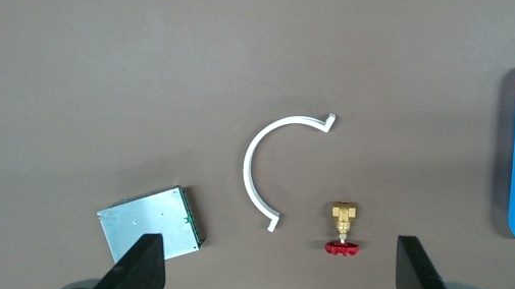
finger-to-white curved clip gap	419 mm
